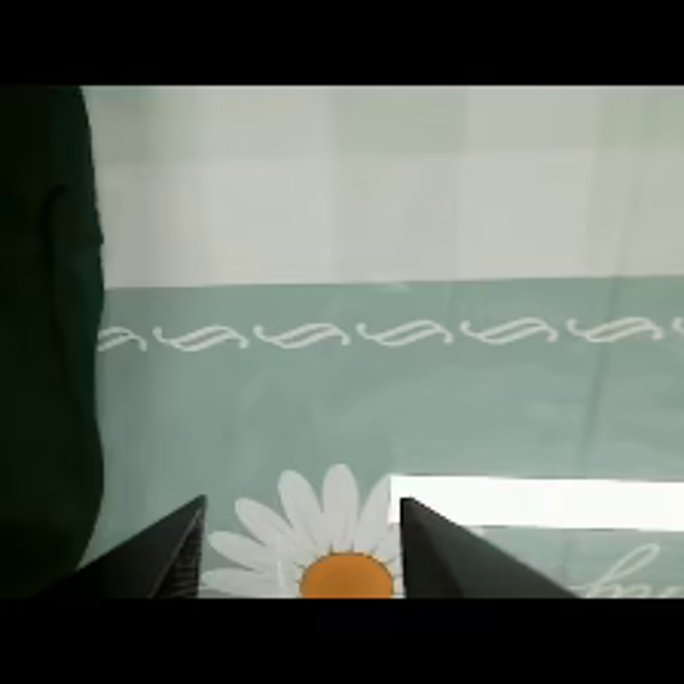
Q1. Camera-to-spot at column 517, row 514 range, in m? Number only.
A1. 0.299

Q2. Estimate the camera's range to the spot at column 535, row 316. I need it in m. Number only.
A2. 0.260

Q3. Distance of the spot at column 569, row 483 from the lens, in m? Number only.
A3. 0.292

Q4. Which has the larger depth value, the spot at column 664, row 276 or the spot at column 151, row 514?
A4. spot at column 151, row 514

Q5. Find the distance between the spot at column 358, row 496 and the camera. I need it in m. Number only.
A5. 0.296

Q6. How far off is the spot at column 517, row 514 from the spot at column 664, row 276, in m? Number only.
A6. 0.112

